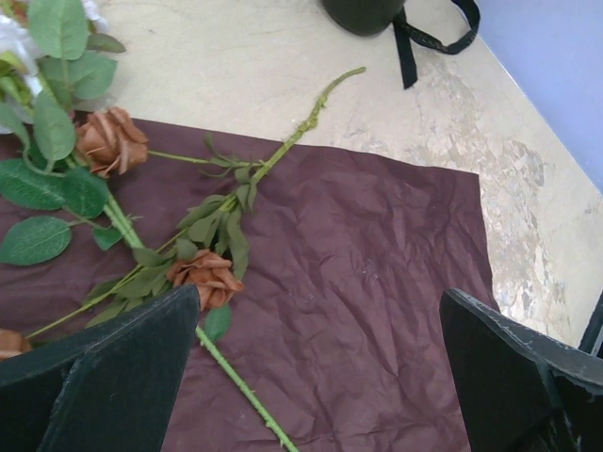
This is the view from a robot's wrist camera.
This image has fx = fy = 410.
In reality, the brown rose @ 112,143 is 4.0 centimetres wide.
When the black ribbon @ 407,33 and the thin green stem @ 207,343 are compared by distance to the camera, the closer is the thin green stem.
